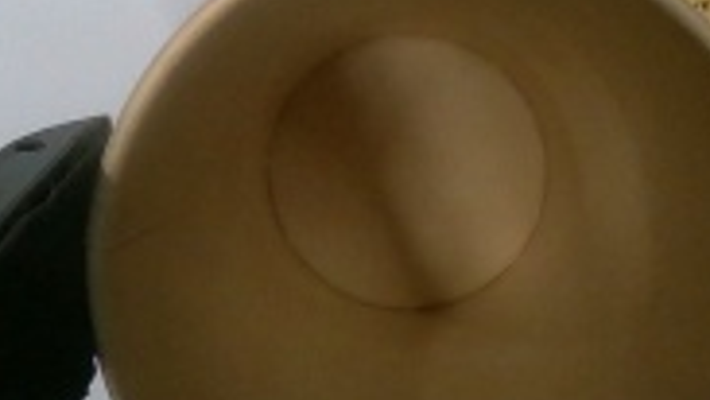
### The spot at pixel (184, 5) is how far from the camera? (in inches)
11.9 inches

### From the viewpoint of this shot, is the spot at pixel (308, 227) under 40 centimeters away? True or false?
True

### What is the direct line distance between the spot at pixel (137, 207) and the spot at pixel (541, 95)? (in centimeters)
7.2 centimeters

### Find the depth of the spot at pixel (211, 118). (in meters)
0.101 meters

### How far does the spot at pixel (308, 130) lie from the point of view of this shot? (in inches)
6.0 inches

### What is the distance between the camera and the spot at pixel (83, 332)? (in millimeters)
86 millimeters

